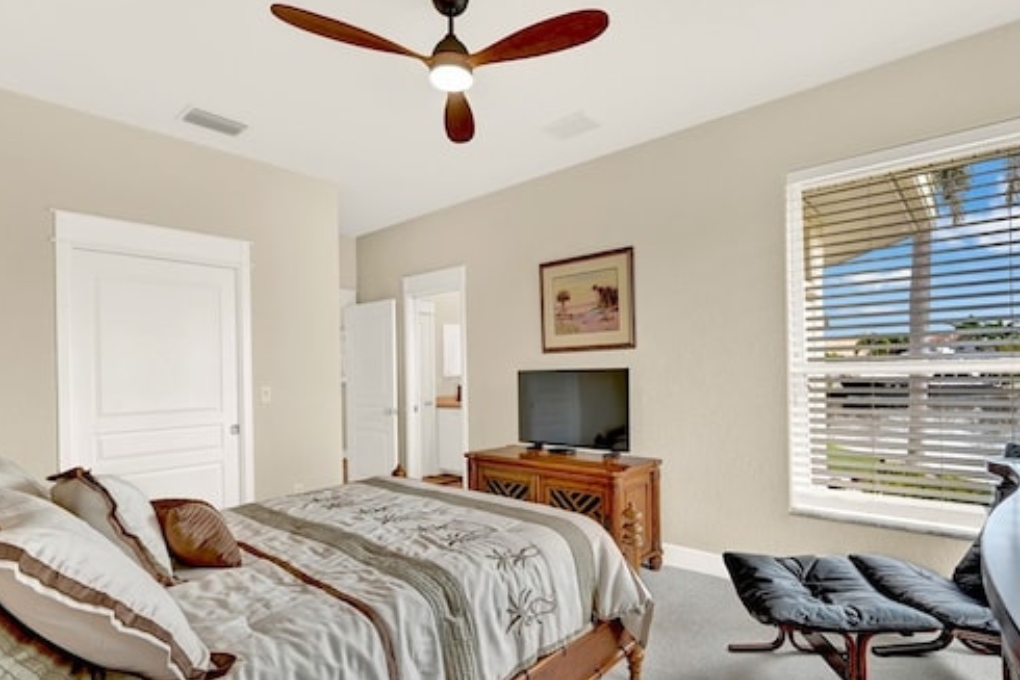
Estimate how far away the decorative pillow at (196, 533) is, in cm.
171.1
